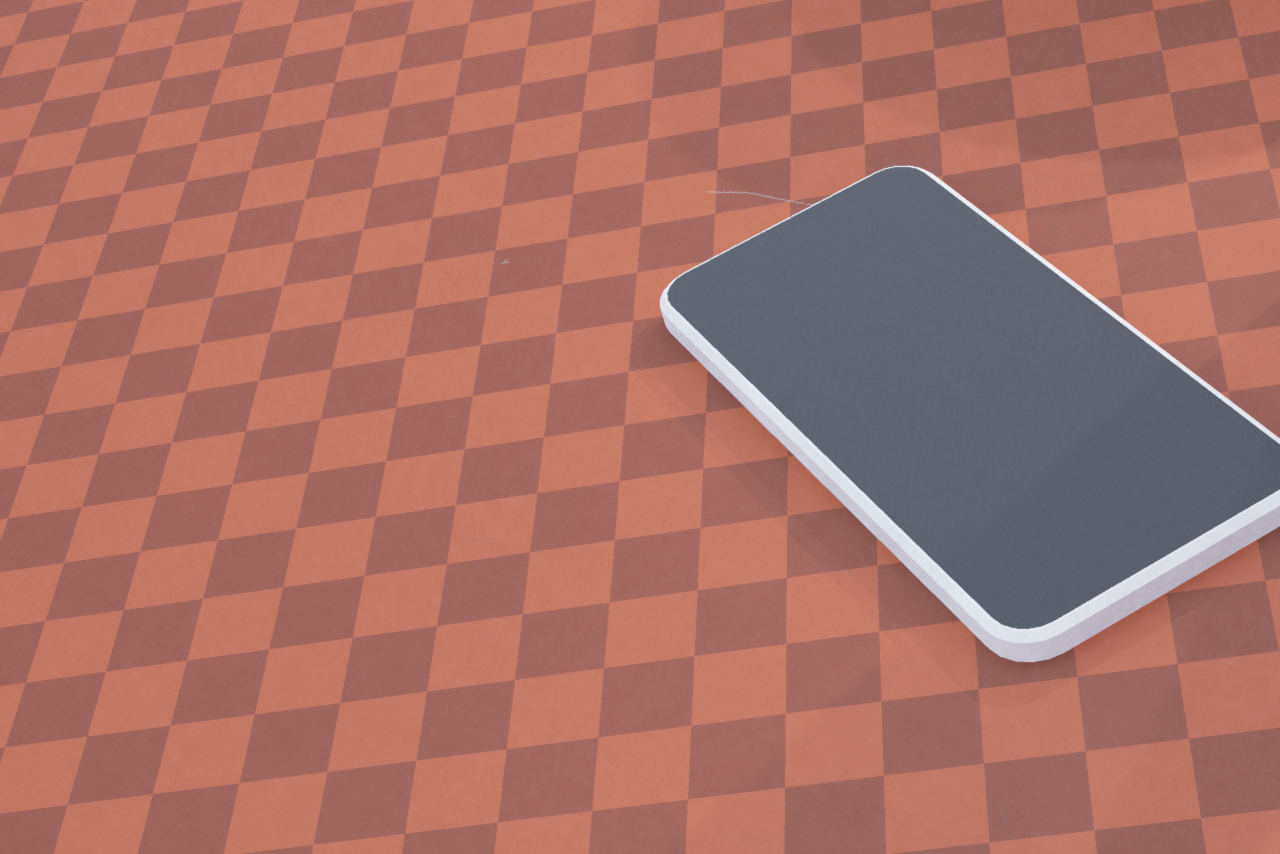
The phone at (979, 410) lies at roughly 502 millimetres from the camera.
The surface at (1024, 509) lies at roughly 478 millimetres from the camera.
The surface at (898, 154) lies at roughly 590 millimetres from the camera.
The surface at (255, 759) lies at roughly 489 millimetres from the camera.
